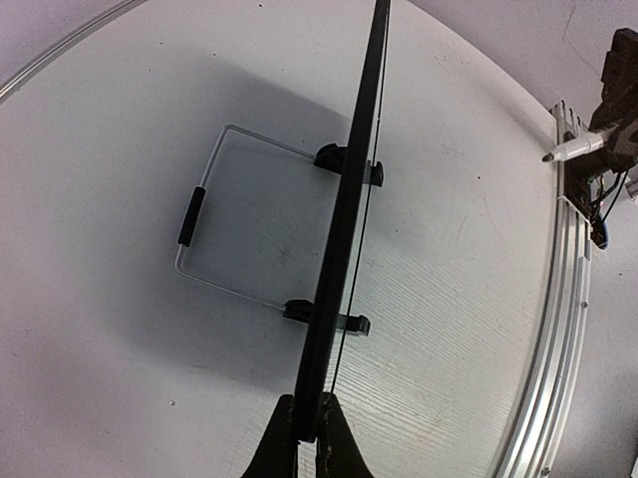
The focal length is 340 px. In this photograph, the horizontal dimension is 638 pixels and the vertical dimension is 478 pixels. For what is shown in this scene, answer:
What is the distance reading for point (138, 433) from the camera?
21.2 cm

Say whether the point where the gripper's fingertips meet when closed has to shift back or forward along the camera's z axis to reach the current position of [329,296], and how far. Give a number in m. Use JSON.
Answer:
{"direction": "back", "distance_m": 0.019}

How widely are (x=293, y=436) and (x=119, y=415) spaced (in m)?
0.224

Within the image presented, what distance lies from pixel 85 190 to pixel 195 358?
184 mm

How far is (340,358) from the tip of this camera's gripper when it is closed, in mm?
196

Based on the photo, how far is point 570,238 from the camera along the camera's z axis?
0.426 meters

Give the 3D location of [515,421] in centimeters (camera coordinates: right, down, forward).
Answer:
(23.8, 21.9, 30.2)

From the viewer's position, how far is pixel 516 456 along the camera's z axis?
0.910 feet

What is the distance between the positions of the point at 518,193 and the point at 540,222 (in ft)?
0.187

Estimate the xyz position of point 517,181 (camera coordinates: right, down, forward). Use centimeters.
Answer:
(31.2, -7.7, 44.3)

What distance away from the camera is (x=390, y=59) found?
457 millimetres

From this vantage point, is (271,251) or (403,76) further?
(403,76)

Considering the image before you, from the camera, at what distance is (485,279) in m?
0.358

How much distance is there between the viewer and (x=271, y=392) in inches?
10.01

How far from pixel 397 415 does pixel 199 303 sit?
20.3 cm

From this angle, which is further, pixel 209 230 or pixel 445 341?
pixel 445 341

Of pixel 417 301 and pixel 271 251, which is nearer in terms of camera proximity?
pixel 271 251

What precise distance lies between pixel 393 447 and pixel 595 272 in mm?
448

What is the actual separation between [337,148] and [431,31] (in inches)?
16.06

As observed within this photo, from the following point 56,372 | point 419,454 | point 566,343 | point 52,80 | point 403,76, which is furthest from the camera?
point 403,76

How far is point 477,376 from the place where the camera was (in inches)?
12.19

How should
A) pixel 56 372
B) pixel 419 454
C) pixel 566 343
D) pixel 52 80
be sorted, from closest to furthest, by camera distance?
pixel 56 372 < pixel 419 454 < pixel 52 80 < pixel 566 343

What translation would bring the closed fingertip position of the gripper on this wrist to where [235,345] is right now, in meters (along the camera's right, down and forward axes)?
(-0.061, 0.039, 0.167)

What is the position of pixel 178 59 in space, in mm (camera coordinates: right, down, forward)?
(-158, -208, 350)

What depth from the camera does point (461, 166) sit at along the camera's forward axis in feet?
1.350

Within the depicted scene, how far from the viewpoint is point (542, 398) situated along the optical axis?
1.021 ft

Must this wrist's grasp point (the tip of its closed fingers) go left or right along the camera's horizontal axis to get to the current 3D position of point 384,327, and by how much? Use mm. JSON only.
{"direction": "right", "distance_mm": 68}
